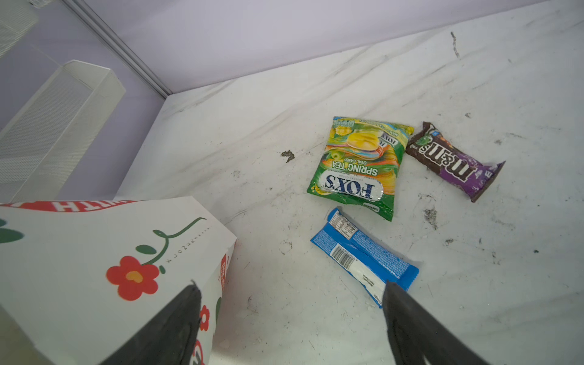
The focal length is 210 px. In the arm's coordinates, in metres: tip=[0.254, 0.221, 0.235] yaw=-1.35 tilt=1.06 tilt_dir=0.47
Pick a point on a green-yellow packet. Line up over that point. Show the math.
Green-yellow packet: pixel (356, 167)
Going straight down, the gripper lands at: (353, 302)
Gap right in the picture ~ 0.038 m
Gap up in the picture ~ 0.170 m
Picture right, in the arm's axes = (cos(yaw), sin(yaw)) = (cos(-1.35), sin(-1.35)) = (0.219, -0.976)
Picture up, in the arm's axes = (-sin(yaw), cos(yaw)) = (0.976, 0.219)
Move = gap right * picture right + gap up * picture up = 0.038 * (0.219, -0.976) + 0.170 * (0.976, 0.219) = (0.174, 0.000) m
Goal = tip + move = (0.254, 0.221) + (0.174, 0.000) = (0.428, 0.221) m
Distance to move = sqrt(0.174**2 + 0.000**2) = 0.174 m
Lined up to begin with (within 0.02 m)? 0.174 >= 0.02, so no
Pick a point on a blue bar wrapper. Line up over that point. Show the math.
Blue bar wrapper: pixel (356, 252)
Going straight down, the gripper lands at: (353, 302)
Gap right in the picture ~ 0.016 m
Gap up in the picture ~ 0.056 m
Picture right, in the arm's axes = (cos(yaw), sin(yaw)) = (cos(-1.35), sin(-1.35)) = (0.219, -0.976)
Picture up, in the arm's axes = (-sin(yaw), cos(yaw)) = (0.976, 0.219)
Move = gap right * picture right + gap up * picture up = 0.016 * (0.219, -0.976) + 0.056 * (0.976, 0.219) = (0.058, -0.003) m
Goal = tip + move = (0.254, 0.221) + (0.058, -0.003) = (0.312, 0.218) m
Distance to move = sqrt(0.058**2 + (-0.003)**2) = 0.058 m
Lined up to begin with (within 0.02 m)? 0.058 >= 0.02, so no
